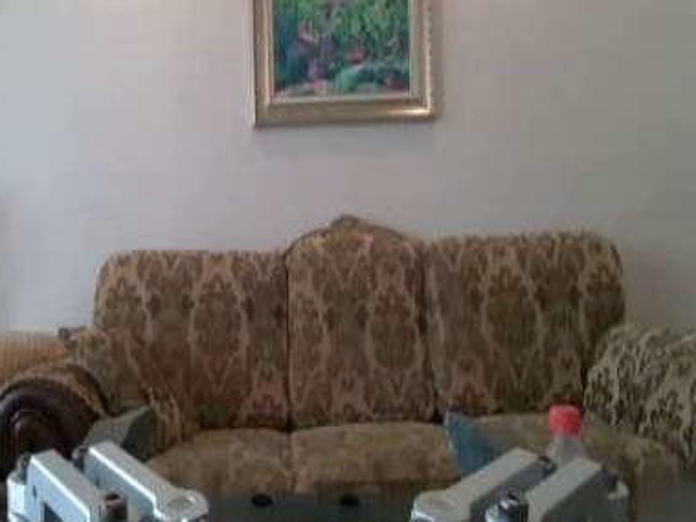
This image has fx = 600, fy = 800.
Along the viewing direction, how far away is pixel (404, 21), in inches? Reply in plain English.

Looking through the camera, pixel (404, 21) is about 105.1 inches away.

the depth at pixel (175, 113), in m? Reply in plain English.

Pixel (175, 113) sits 2.537 metres from the camera.

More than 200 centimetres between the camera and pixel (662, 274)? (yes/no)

yes

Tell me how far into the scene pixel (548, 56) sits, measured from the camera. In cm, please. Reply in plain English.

Pixel (548, 56) is at a depth of 276.2 centimetres.

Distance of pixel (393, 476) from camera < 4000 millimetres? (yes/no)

yes

